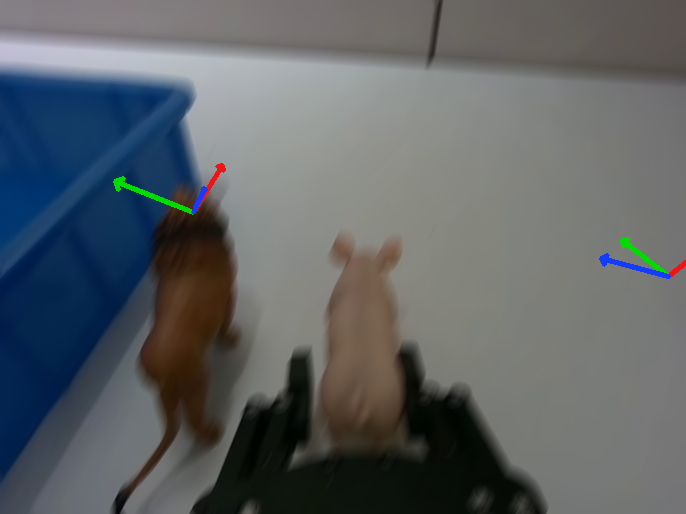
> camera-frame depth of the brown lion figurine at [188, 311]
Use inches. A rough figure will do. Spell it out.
Six inches
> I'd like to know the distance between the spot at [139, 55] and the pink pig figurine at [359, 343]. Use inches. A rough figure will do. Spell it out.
Nineteen inches
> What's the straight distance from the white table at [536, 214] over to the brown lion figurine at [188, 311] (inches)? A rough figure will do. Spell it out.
Nine inches
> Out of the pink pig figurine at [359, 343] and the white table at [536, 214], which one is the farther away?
The white table
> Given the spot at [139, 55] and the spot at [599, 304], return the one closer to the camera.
The spot at [599, 304]
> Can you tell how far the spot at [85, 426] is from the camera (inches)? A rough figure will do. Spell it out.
Seven inches
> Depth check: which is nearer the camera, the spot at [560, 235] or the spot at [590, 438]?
The spot at [590, 438]
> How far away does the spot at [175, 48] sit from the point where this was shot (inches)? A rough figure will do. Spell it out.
Nineteen inches
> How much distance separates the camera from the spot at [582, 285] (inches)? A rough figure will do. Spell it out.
Nine inches
